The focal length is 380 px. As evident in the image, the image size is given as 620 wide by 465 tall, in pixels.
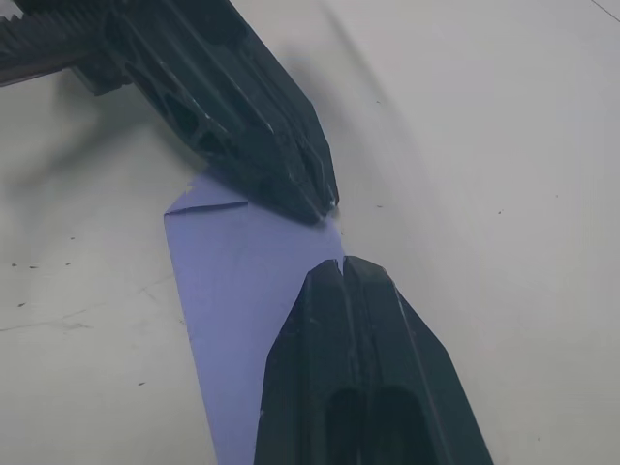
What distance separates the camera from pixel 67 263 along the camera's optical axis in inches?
4.06

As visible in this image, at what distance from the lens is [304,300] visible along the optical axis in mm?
76

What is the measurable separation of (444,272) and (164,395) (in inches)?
3.32

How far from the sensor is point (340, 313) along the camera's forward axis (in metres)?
0.07

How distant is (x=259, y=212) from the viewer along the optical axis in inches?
4.46

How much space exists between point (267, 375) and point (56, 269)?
0.242 feet

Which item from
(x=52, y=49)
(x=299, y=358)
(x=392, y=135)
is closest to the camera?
(x=299, y=358)

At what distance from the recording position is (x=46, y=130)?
0.12 meters

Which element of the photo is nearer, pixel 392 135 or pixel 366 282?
pixel 366 282

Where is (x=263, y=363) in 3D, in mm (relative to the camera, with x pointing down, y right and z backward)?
(32, -11, -89)

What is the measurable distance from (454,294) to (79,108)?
0.14 metres

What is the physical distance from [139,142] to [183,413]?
8.4 centimetres

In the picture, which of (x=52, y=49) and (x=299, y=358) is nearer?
(x=299, y=358)

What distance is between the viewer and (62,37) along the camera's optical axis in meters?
0.09

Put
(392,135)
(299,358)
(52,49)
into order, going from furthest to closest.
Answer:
(392,135), (52,49), (299,358)

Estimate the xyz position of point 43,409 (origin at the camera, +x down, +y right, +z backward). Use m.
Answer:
(0.041, -0.061, -0.086)

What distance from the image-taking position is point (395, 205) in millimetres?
128

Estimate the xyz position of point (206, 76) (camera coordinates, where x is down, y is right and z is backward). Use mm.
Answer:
(-39, -26, -96)

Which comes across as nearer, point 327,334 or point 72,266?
point 327,334

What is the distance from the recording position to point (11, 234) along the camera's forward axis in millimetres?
106

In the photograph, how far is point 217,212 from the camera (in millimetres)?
112

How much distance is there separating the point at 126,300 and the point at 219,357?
0.100 feet
